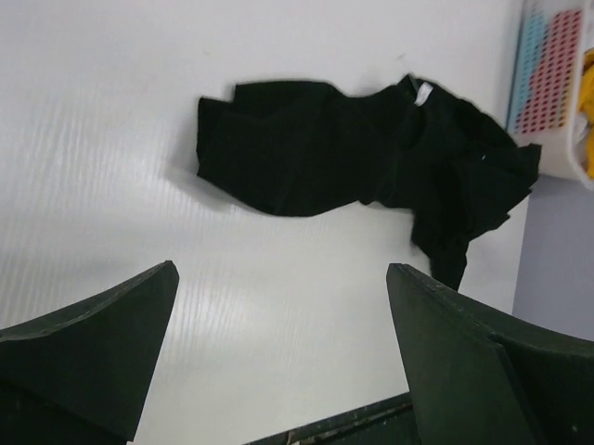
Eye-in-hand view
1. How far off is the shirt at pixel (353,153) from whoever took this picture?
31.0 cm.
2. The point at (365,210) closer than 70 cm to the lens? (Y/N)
Y.
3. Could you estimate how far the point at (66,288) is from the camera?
20.3 cm.
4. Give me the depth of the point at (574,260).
73.6 cm.
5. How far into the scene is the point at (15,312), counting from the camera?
18.7 cm.
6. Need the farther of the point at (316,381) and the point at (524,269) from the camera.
The point at (524,269).
